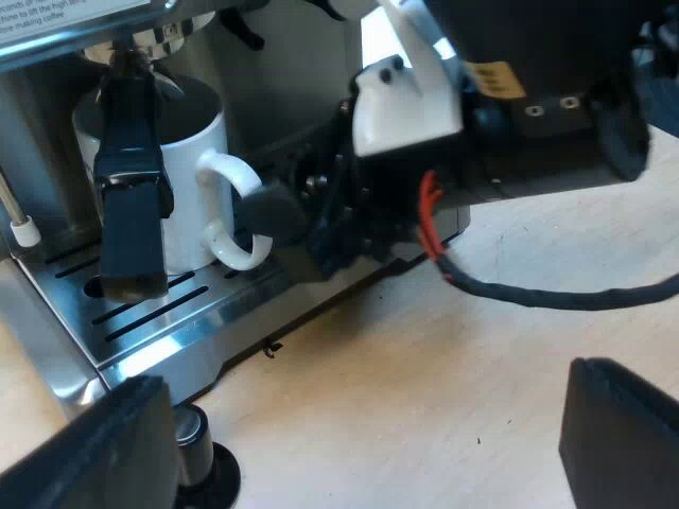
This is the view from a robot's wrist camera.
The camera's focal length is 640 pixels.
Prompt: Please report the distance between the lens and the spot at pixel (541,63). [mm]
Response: 201 mm

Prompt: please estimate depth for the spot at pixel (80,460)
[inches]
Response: 3.3 in

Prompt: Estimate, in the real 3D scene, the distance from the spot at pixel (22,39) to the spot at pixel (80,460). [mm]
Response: 197 mm

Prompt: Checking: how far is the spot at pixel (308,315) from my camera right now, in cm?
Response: 45.5 cm

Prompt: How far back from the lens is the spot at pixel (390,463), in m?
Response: 0.378 m

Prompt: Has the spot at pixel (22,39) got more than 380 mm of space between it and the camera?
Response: no

